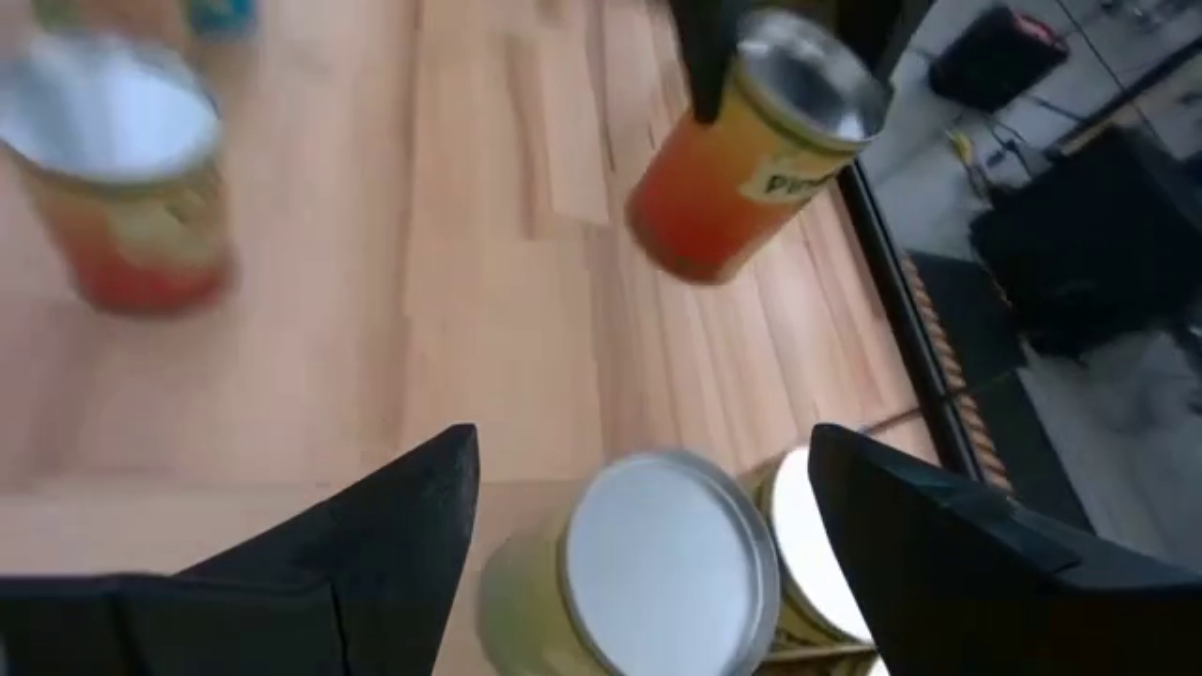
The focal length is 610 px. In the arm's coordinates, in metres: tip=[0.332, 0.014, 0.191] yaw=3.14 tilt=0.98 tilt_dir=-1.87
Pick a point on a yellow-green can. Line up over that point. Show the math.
Yellow-green can: at (648, 566)
Where the gripper would land: (441, 605)
Error right in the image ≈ 0.033 m
Error up in the image ≈ -0.006 m, ignoring height (the point only appears above the landing spot because of the viewpoint)
Image right, in the arm's axes = (cos(yaw), sin(yaw)) = (cos(3.14), sin(3.14)) = (-1.000, 0.002)
Image up, in the arm's axes = (-sin(yaw), cos(yaw)) = (-0.002, -1.000)
Move = error right × image right + error up × image up = 0.033 × (-1.000, 0.002) + (-0.006) × (-0.002, -1.000) = (-0.033, 0.006) m
Goal = tip + move = (0.332, 0.014) + (-0.033, 0.006) = (0.299, 0.020) m
Length of the move = √((-0.033)² + 0.006²) = 0.034 m
Lined up before the move (within 0.02 m)? 0.034 ≥ 0.02, so no
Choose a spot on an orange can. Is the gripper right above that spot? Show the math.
Orange can: at (733, 158)
Where the gripper would land: (441, 605)
Error right in the image ≈ 0.065 m
Error up in the image ≈ 0.147 m
Image right, in the arm's axes = (cos(yaw), sin(yaw)) = (cos(3.14), sin(3.14)) = (-1.000, 0.002)
Image up, in the arm's axes = (-sin(yaw), cos(yaw)) = (-0.002, -1.000)
Move = error right × image right + error up × image up = 0.065 × (-1.000, 0.002) + 0.147 × (-0.002, -1.000) = (-0.065, -0.147) m
Goal = tip + move = (0.332, 0.014) + (-0.065, -0.147) = (0.267, -0.133) m
Length of the move = √((-0.065)² + (-0.147)²) = 0.161 m
Lined up (within 0.02 m)? 0.161 ≥ 0.02, so no
